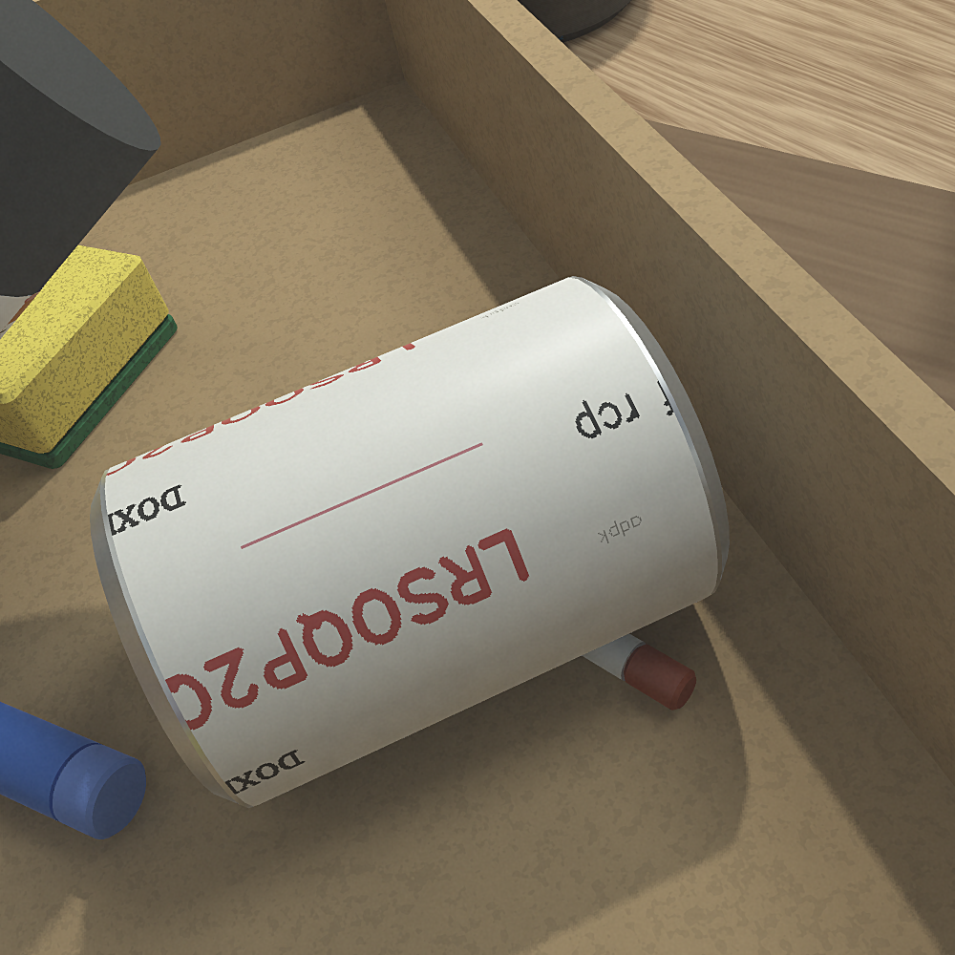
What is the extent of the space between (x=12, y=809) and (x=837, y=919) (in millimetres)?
177

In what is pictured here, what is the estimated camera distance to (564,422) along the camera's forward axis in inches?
7.39

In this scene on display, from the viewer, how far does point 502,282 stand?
0.33 metres

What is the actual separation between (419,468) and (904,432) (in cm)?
8.1

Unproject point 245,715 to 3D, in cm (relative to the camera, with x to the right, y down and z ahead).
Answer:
(-4.0, 4.1, 18.2)

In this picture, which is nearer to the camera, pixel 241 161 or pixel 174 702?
pixel 174 702

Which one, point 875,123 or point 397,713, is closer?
point 397,713

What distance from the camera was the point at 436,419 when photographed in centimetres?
18.9

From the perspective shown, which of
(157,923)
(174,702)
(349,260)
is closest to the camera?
(174,702)

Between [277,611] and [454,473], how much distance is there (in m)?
0.04

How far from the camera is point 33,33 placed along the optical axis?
0.21m

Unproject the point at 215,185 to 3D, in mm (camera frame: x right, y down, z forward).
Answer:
(-97, -108, 390)

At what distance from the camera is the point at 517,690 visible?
0.23 m

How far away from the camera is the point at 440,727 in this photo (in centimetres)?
23.2

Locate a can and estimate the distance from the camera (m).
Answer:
(408, 538), 0.183 m

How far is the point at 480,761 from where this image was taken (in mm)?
225

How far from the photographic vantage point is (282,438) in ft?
0.63

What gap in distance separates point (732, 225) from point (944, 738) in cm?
10.7
